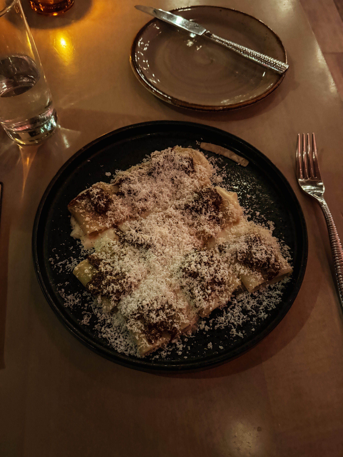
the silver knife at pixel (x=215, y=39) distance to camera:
464 mm
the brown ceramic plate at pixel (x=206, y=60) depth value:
462 mm
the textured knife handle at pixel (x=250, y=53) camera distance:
451 mm
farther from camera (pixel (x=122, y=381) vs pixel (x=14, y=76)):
pixel (x=14, y=76)
